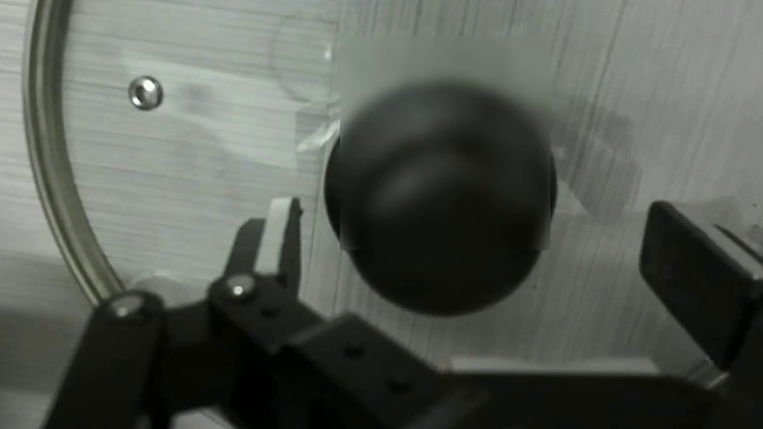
I need the width of the dark knob. In mm, please.
62 millimeters
